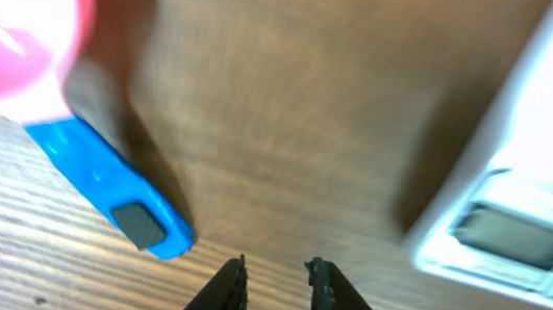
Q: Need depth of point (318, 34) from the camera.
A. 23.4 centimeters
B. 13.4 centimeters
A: B
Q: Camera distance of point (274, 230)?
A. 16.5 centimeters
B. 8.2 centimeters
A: A
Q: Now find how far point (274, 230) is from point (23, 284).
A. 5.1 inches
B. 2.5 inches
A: A
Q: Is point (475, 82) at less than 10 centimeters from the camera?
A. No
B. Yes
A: A
